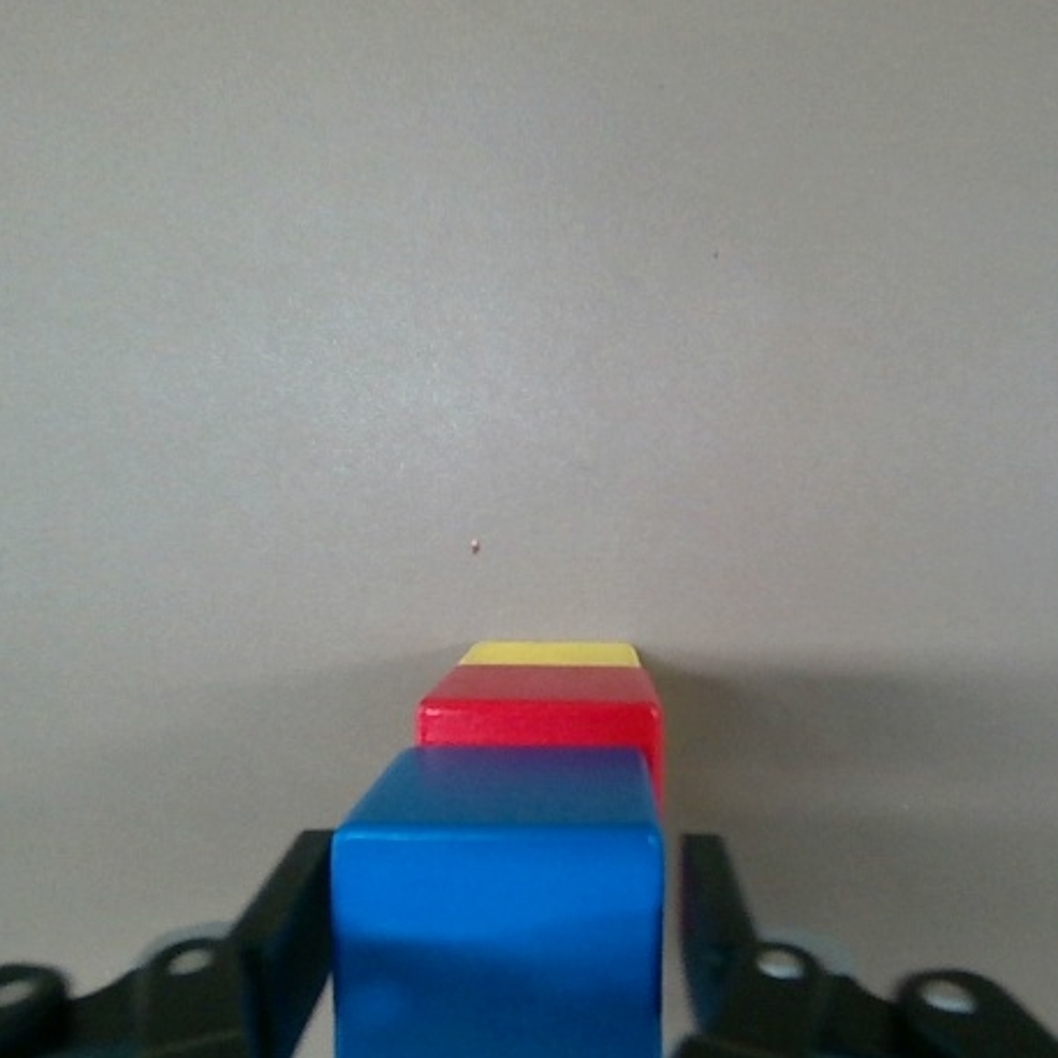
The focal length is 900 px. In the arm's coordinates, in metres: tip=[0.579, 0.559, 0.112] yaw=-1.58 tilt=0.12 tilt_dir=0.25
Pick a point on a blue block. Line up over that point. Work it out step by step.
Blue block: at (496, 873)
Spot straight below the gripper: (518, 880)
Gap right in the picture ≈ 0.000 m
Gap up in the picture ≈ 0.012 m
Picture right, in the arm's axes = (cos(yaw), sin(yaw)) = (cos(-1.58), sin(-1.58)) = (-0.009, -1.000)
Picture up, in the arm's axes = (-sin(yaw), cos(yaw)) = (1.000, -0.009)
Move = gap right × picture right + gap up × picture up = 0.000 × (-0.009, -1.000) + 0.012 × (1.000, -0.009) = (0.012, 0.000) m
Target = tip + move = (0.579, 0.559) + (0.012, 0.000) = (0.591, 0.559) m
Length of the move = √(0.012² + 0.000²) = 0.012 m
Already lined up (within 0.02 m)? 0.012 < 0.02, so yes
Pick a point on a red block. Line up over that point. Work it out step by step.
Red block: at (512, 707)
Spot straight below the gripper: (518, 880)
Gap right in the picture ≈ -0.002 m
Gap up in the picture ≈ 0.029 m
Picture right, in the arm's axes = (cos(yaw), sin(yaw)) = (cos(-1.58), sin(-1.58)) = (-0.009, -1.000)
Picture up, in the arm's axes = (-sin(yaw), cos(yaw)) = (1.000, -0.009)
Move = gap right × picture right + gap up × picture up = -0.002 × (-0.009, -1.000) + 0.029 × (1.000, -0.009) = (0.029, 0.002) m
Target = tip + move = (0.579, 0.559) + (0.029, 0.002) = (0.608, 0.561) m
Length of the move = √(0.029² + 0.002²) = 0.029 m
Already lined up (within 0.02 m)? 0.029 ≥ 0.02, so no
